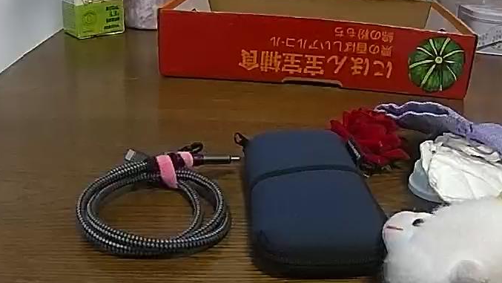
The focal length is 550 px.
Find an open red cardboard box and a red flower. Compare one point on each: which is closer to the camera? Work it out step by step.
Open red cardboard box: at (311, 58), depth ≈ 54.8 cm
Red flower: at (370, 132), depth ≈ 38.8 cm
Depths: 38.8 < 54.8
Answer: red flower
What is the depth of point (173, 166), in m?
0.34
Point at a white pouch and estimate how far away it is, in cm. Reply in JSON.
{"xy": [463, 169], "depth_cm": 35.0}
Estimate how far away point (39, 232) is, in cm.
29.0
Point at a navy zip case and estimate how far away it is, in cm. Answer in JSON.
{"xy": [311, 203], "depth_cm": 29.2}
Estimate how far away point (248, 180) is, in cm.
33.3
